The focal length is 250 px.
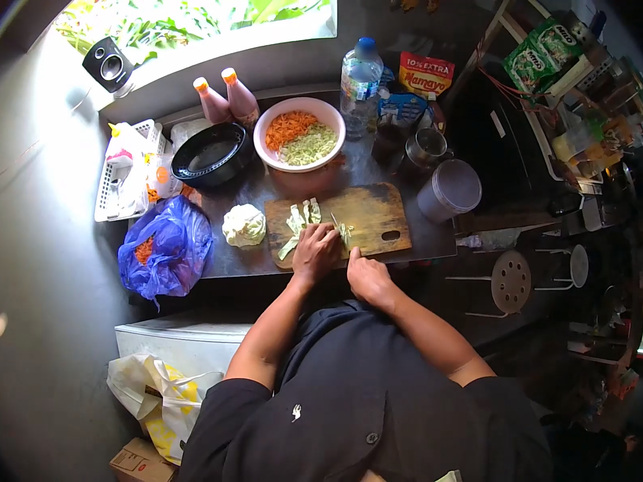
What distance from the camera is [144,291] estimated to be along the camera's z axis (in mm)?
490

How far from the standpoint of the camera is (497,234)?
941 mm

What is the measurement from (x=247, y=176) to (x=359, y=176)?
30.5 centimetres

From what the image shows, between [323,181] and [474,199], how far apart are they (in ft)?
1.23

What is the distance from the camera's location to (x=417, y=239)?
0.62m

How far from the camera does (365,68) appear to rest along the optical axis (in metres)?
0.46

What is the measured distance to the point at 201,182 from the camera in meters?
0.62

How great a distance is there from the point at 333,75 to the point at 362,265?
1.640ft

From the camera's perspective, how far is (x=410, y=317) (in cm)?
39.8

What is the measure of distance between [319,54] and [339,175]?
33.8cm

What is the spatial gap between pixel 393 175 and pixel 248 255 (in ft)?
1.46

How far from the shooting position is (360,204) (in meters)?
0.61

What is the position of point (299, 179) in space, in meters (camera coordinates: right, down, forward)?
(-0.056, -0.160, 0.623)

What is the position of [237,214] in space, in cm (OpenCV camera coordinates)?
(-20.0, -6.4, 56.3)

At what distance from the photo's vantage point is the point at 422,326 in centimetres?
38.1

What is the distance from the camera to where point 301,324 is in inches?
19.85

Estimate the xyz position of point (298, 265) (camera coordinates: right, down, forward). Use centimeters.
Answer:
(-5.3, 5.7, 56.5)

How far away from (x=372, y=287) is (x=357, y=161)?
362 millimetres

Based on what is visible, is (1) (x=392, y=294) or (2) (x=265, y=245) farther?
(2) (x=265, y=245)
